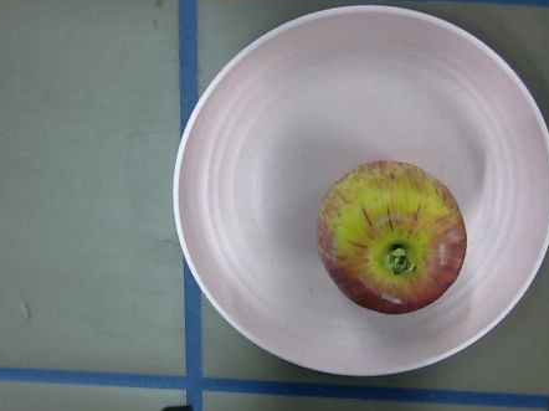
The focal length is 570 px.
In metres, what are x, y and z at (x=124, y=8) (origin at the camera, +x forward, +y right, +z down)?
(0.308, -0.078, -0.103)

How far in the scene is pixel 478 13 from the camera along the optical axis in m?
0.289

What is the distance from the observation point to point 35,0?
1.025 ft

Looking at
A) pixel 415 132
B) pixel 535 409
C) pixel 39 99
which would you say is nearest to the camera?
pixel 415 132

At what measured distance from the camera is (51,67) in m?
0.321

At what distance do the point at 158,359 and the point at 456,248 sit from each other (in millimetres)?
207

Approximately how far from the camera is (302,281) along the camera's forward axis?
13.28 inches

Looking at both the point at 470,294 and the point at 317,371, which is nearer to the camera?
the point at 470,294

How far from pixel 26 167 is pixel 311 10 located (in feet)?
0.600

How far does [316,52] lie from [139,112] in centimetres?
10.3

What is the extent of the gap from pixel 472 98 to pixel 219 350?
21.2cm

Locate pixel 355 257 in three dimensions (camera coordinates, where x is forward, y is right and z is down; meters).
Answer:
(0.257, 0.037, 0.024)

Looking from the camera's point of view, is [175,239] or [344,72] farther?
[175,239]

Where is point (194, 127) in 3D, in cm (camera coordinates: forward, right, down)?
(29.4, -4.0, -3.9)

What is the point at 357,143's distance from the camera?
12.23 inches

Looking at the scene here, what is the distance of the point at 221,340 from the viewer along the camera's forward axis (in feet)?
1.179

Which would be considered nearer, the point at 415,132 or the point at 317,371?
the point at 415,132

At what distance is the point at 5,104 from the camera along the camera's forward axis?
1.084 ft

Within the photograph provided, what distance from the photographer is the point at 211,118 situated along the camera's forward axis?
0.987ft

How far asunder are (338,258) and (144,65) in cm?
15.1

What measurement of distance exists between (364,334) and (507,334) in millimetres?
88

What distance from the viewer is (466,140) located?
11.90 inches

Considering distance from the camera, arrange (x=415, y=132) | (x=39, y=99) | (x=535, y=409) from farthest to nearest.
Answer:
(x=535, y=409) > (x=39, y=99) > (x=415, y=132)
